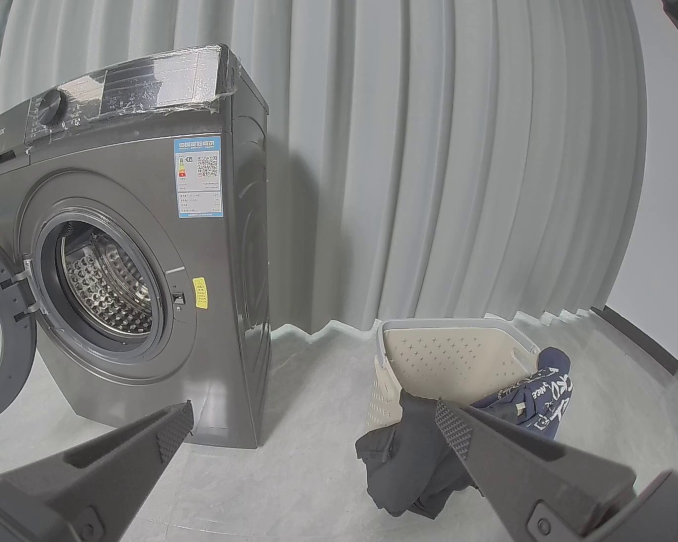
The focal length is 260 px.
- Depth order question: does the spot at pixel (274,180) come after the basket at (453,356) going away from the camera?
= Yes
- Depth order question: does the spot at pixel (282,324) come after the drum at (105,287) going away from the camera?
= Yes
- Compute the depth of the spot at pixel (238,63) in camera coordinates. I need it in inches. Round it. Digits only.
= 12
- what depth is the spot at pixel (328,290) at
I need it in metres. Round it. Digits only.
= 1.05
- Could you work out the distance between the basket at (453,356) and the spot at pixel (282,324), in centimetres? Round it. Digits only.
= 72
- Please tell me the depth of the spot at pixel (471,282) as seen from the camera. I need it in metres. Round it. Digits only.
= 1.16
